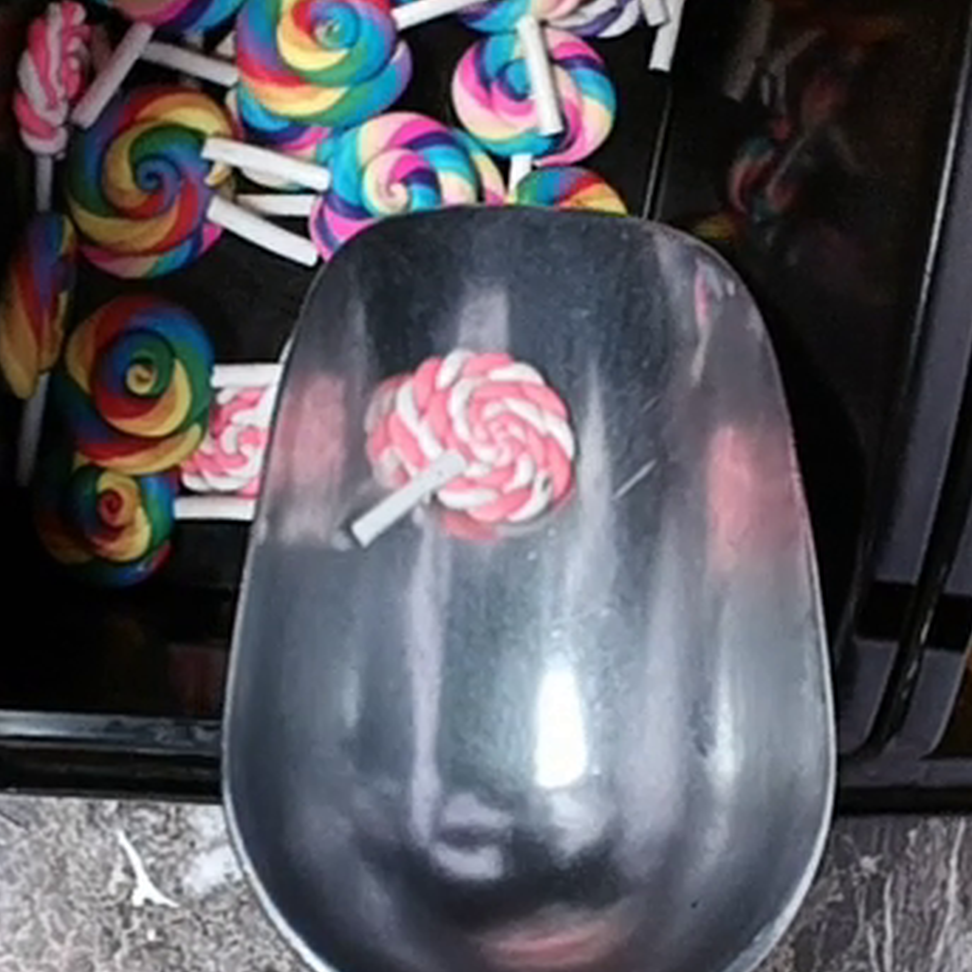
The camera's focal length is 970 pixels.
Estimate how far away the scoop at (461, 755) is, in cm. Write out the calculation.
Actual size ≈ 5.8 cm
Opposite edges: (227, 755), (832, 755)
Apparent size = 832 - 227 = 605 px
Depth = focal length * actual size / apparent size = 970 * 5.8 / 605 = 9.3 cm
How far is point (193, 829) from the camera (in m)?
0.165
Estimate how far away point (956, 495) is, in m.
0.102
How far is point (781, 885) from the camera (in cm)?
8.7
